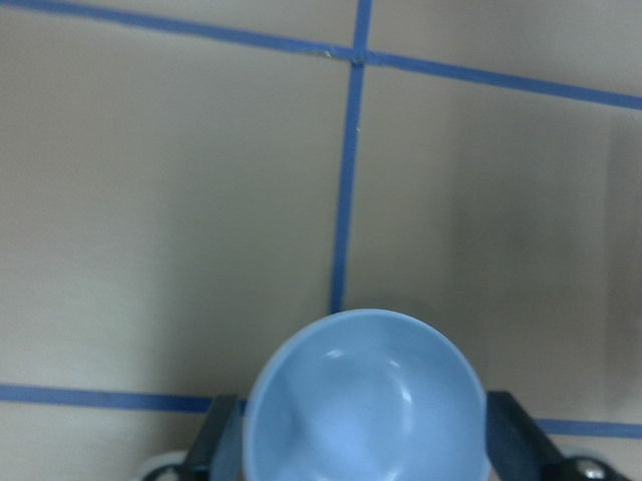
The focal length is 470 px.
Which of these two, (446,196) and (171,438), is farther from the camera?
(446,196)

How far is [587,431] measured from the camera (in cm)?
32.3

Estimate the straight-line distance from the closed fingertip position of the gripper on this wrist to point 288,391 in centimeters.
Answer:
13.2

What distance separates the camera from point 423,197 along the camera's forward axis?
0.321 metres

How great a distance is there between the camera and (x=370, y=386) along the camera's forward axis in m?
0.296

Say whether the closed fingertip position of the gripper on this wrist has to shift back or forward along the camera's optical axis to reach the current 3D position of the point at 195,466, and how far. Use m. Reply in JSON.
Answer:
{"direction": "back", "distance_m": 0.048}

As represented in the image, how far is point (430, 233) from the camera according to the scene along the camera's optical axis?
0.320m

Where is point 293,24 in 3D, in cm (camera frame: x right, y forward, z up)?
(-2.1, 31.8, 14.9)

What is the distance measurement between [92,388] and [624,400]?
358mm

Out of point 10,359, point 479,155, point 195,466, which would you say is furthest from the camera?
point 479,155

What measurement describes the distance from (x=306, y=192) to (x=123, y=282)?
0.129m

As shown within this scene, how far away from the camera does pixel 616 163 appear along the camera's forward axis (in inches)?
13.46

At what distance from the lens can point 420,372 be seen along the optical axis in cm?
29.0

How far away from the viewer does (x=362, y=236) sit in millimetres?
314

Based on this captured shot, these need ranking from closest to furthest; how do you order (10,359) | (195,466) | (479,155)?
1. (195,466)
2. (10,359)
3. (479,155)

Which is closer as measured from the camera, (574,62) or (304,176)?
(304,176)

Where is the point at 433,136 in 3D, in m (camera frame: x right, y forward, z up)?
(0.077, 0.325, 0.074)

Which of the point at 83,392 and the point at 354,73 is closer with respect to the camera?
the point at 83,392

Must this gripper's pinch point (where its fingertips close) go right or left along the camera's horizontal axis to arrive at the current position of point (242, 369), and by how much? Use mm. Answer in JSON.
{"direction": "left", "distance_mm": 64}

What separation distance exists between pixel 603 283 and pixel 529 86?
15.1cm

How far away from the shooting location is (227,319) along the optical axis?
0.299m

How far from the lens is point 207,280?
0.980ft

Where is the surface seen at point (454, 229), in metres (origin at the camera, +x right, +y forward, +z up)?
(0.091, 0.322, 0.009)

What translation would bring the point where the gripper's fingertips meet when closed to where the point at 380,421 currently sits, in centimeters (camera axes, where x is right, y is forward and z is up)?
(2.4, 13.5, -5.6)

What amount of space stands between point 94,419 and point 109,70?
22.0 centimetres

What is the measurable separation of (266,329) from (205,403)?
0.194 ft

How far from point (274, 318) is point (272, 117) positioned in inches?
5.25
